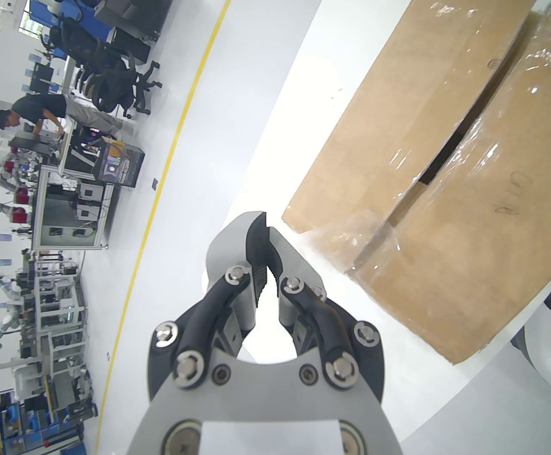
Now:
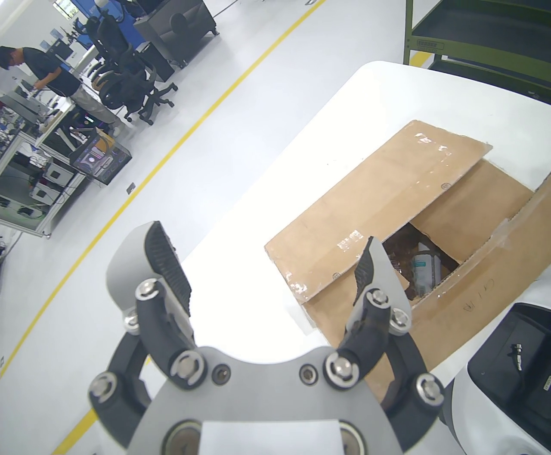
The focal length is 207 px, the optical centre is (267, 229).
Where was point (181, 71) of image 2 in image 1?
[157, 44]
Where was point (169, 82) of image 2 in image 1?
[149, 61]
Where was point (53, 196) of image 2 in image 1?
[95, 212]
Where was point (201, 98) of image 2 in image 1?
[185, 65]
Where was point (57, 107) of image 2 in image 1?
[63, 130]
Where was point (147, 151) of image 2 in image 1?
[155, 142]
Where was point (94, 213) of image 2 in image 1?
[134, 216]
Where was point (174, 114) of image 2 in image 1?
[166, 94]
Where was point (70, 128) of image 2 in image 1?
[82, 145]
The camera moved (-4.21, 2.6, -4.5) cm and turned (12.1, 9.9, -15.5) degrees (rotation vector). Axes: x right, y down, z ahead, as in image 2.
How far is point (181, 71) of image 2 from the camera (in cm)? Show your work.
Same point in image 1: (157, 44)
Lens distortion: too large to triangulate
Depth ≈ 279.1 cm
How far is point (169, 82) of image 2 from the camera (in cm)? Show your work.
Same point in image 1: (149, 61)
Lens distortion: too large to triangulate
Depth ≈ 280.1 cm
